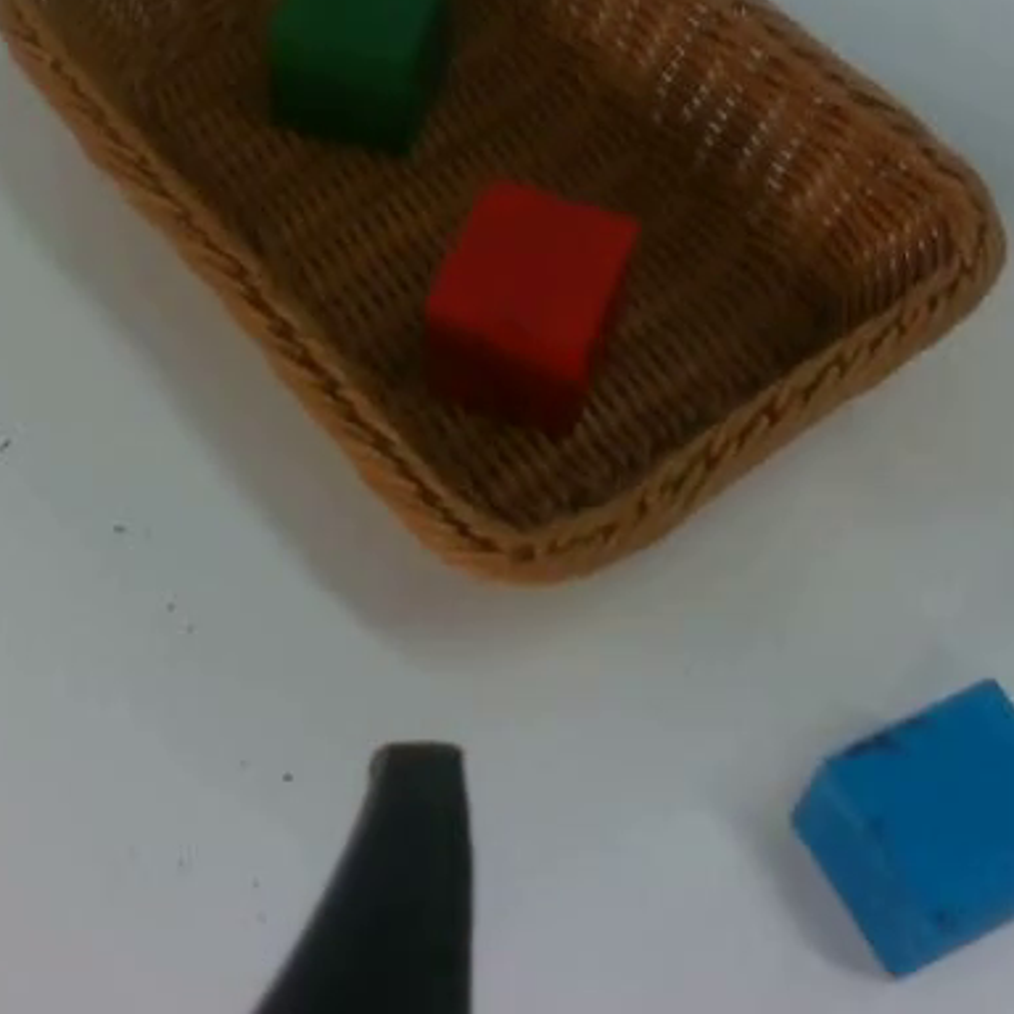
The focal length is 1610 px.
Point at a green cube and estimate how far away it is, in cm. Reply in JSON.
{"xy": [360, 35], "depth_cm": 51.5}
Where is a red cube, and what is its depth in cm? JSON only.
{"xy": [524, 294], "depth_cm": 46.3}
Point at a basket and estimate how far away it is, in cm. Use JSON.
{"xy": [825, 236], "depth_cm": 51.2}
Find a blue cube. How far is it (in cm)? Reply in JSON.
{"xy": [946, 822], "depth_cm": 39.3}
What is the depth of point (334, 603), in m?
0.484
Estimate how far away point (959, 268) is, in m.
0.455
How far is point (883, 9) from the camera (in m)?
0.592
